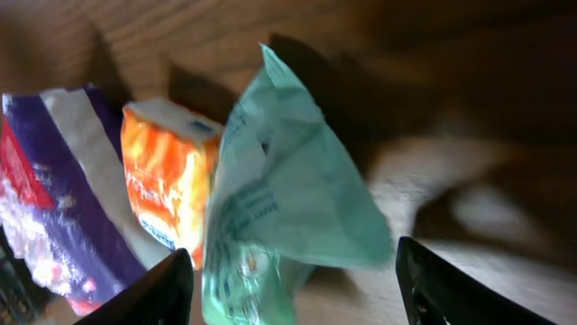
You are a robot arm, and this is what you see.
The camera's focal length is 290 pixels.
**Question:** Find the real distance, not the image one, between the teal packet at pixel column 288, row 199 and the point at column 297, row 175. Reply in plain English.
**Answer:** ~0.3 inches

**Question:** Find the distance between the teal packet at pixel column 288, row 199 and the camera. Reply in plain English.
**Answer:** About 3.5 inches.

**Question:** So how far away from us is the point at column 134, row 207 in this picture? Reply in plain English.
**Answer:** Roughly 5.8 inches.

